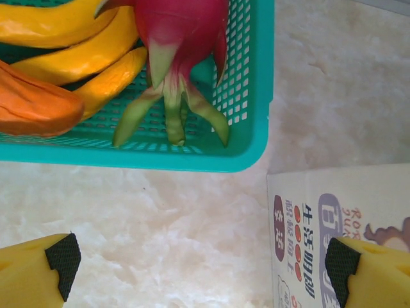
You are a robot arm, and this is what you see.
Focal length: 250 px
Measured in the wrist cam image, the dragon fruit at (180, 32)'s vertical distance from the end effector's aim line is 2.8 inches up.
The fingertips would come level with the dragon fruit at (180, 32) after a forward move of 7.0 inches.
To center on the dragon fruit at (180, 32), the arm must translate left.
